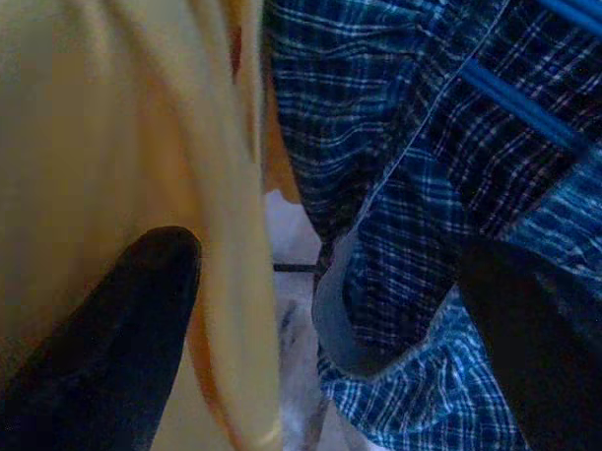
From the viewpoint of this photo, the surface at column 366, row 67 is 0.210 meters away.
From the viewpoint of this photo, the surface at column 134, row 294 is 0.070 meters away.
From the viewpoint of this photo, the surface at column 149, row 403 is 0.075 meters away.
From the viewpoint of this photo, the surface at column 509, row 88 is 0.155 meters away.
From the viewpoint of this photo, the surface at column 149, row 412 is 0.076 meters away.
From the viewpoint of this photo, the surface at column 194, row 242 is 0.090 meters away.
